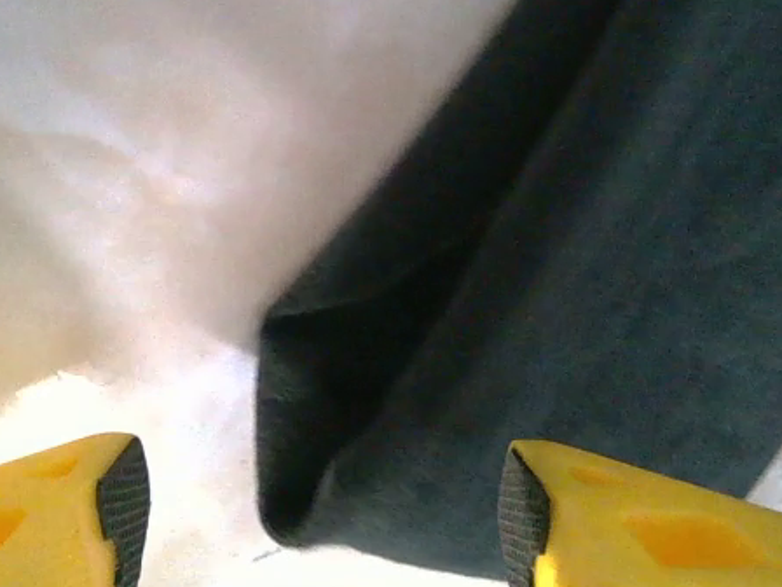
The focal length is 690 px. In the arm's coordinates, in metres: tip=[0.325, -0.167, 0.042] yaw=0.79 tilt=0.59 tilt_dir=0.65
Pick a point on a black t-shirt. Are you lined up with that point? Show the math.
Black t-shirt: pixel (592, 233)
Where the gripper would land: (227, 350)
Offset right in the picture ≈ 0.071 m
Offset up in the picture ≈ 0.008 m
Picture right, in the arm's axes = (cos(yaw), sin(yaw)) = (cos(0.79), sin(0.79)) = (0.704, 0.710)
Picture up, in the arm's axes = (-sin(yaw), cos(yaw)) = (-0.710, 0.704)
Move = offset right × picture right + offset up × picture up = 0.071 × (0.704, 0.710) + 0.008 × (-0.710, 0.704) = (0.044, 0.056) m
New position = tip + move = (0.325, -0.167) + (0.044, 0.056) = (0.369, -0.111) m
Length of the move = √(0.044² + 0.056²) = 0.071 m
Lined up (within 0.02 m)? 0.071 ≥ 0.02, so no
